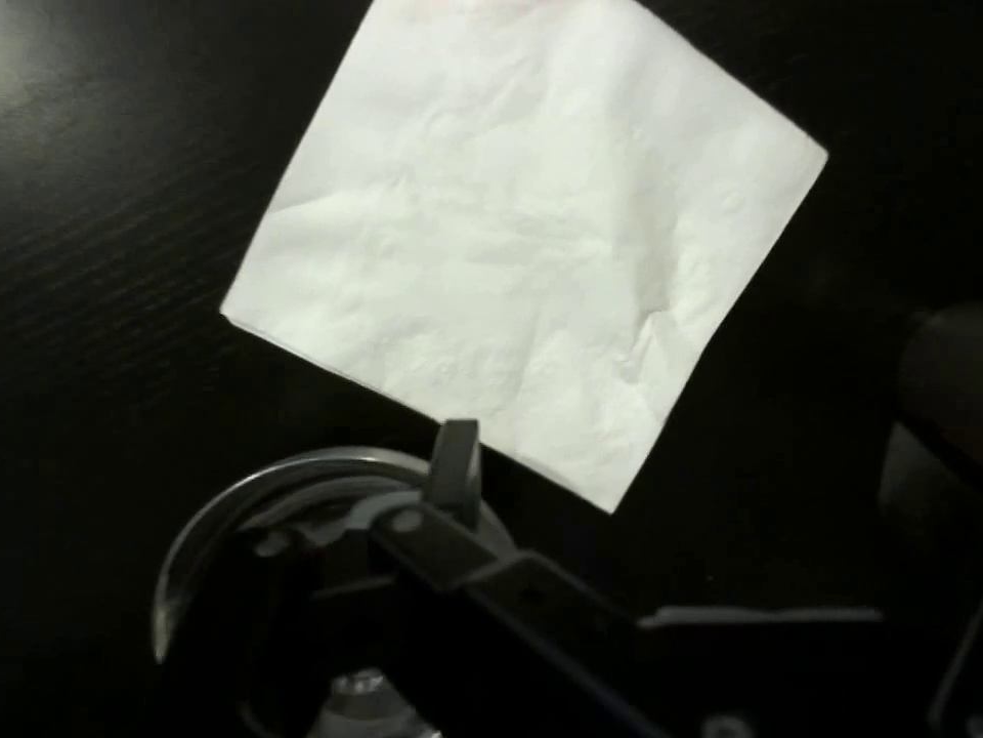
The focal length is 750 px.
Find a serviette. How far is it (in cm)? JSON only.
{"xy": [510, 235], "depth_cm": 27.4}
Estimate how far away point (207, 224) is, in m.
0.27
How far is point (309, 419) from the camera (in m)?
0.29
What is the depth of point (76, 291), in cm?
26.9
